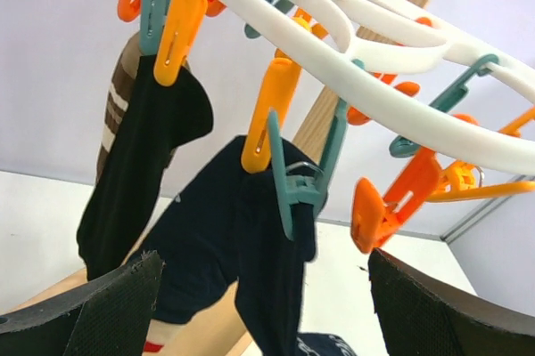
Distance from the claw tips to the orange clip at (185, 13) is estimated at 14.5 centimetres.
